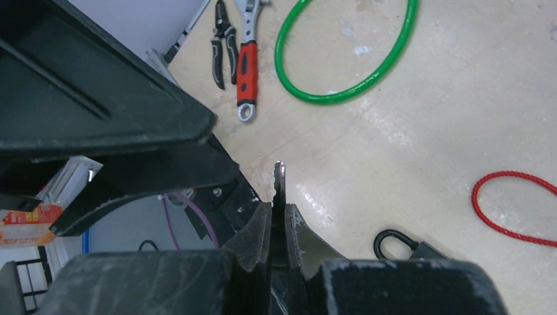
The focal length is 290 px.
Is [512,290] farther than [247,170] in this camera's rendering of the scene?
No

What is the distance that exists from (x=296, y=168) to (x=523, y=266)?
10.42 inches

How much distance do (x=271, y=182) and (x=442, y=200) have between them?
0.727ft

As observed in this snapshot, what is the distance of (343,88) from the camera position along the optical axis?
1.255 ft

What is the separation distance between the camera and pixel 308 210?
38.6cm

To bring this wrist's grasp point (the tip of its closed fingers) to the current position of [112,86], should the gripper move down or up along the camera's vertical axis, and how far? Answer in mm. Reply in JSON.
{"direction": "up", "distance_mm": 53}

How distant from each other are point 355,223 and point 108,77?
31.1 cm

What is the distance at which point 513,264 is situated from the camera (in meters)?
0.27

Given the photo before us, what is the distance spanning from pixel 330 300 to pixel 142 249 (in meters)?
0.60

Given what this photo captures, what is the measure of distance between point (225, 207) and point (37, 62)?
0.37 m

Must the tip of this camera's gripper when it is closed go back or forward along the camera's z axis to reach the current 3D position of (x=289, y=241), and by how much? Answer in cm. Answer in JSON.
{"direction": "back", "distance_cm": 5.7}

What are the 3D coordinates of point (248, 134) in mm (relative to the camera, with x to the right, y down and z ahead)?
(-56, -43, 455)

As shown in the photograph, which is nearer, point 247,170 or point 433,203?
point 433,203

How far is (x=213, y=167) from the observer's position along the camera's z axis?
189 millimetres

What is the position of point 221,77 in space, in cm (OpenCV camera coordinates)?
(-10.9, -14.6, 49.5)

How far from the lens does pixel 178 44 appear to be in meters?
0.61

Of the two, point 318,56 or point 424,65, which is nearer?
point 424,65

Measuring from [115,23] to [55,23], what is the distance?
1.774 ft

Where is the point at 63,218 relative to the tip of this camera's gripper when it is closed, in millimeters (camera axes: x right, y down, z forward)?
(-139, 10, 32)

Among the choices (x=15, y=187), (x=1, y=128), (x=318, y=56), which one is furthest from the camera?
(x=318, y=56)

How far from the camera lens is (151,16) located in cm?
56.4

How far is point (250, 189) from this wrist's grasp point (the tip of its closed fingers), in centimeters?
29.3

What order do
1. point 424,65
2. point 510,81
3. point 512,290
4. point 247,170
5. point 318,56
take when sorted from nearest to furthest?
1. point 512,290
2. point 510,81
3. point 424,65
4. point 318,56
5. point 247,170

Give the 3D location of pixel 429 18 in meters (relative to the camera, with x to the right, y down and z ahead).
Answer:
(0.174, -0.170, 0.337)

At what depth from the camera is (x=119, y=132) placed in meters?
0.10

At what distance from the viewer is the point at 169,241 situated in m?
0.50

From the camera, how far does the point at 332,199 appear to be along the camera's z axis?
371mm
